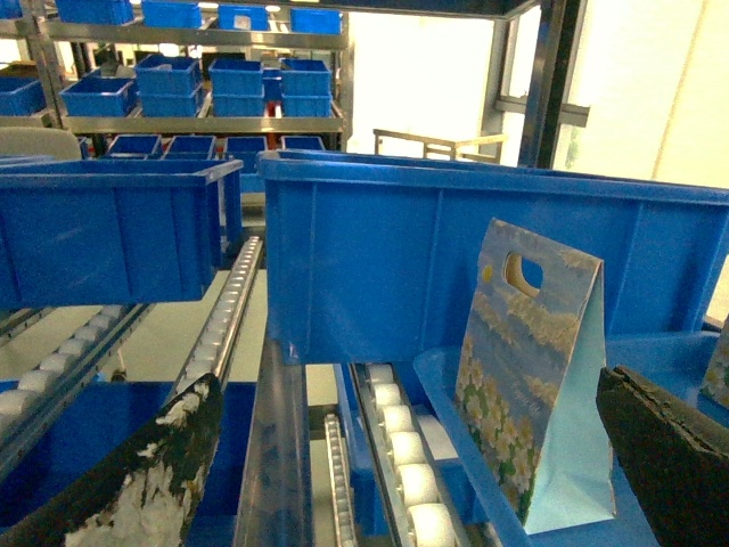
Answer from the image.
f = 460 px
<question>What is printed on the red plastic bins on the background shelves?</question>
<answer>The bins are blue, not red.</answer>
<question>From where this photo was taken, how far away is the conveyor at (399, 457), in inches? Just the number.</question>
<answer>12.8</answer>
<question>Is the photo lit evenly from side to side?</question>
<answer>No, the windows on the right are very bright and washed out, while parts of the foreground are dark.</answer>
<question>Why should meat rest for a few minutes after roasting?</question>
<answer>Resting lets the juices settle back through the meat, so less runs out when it is sliced.</answer>
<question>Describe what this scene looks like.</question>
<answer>It looks like a storage or picking area with many blue plastic bins, some on metal shelves in the background. Rows of white rollers run between metal rails, and a paper bag with a flower design stands at the right. Two dark gripper fingers reach in from the lower edges.</answer>
